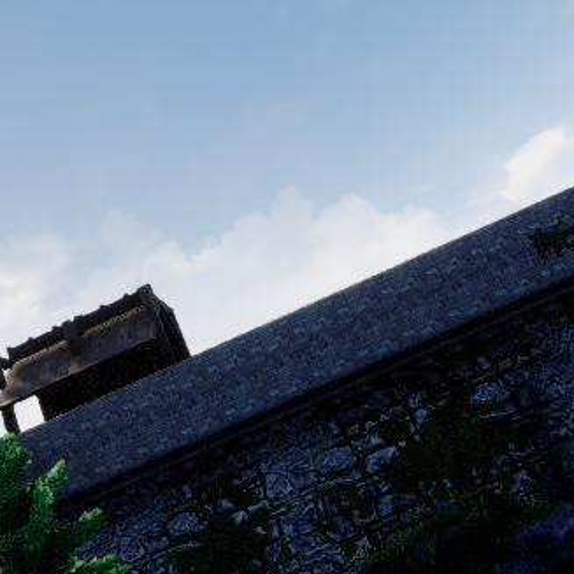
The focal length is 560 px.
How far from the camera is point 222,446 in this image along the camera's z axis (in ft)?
56.3

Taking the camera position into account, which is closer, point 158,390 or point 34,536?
point 34,536

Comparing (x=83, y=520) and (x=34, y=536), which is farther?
(x=83, y=520)

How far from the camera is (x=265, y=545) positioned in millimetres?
16277

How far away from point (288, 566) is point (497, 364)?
877 cm

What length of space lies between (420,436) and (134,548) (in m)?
9.50

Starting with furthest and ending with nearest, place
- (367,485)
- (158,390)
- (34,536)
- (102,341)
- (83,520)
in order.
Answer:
(102,341) → (158,390) → (367,485) → (83,520) → (34,536)

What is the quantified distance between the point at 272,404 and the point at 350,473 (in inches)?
123

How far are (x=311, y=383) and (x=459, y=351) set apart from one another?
4568 millimetres

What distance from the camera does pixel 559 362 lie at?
55.4 ft

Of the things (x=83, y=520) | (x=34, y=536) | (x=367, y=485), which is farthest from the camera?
(x=367, y=485)

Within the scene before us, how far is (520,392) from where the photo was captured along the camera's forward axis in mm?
16898

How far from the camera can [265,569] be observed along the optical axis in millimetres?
16073

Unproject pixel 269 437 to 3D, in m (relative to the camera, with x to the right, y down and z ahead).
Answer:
(-0.56, 4.81, 17.26)

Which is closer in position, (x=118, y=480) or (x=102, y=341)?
(x=118, y=480)

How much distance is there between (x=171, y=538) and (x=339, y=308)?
8877 millimetres

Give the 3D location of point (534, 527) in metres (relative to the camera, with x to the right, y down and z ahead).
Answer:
(5.37, 5.27, 11.96)

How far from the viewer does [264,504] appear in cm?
1665

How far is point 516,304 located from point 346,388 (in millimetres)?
5724

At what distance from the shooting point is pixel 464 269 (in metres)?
17.7

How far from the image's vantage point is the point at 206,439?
55.7 ft

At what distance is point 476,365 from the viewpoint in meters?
17.3

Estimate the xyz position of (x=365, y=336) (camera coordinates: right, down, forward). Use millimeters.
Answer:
(2430, 1612, 17433)
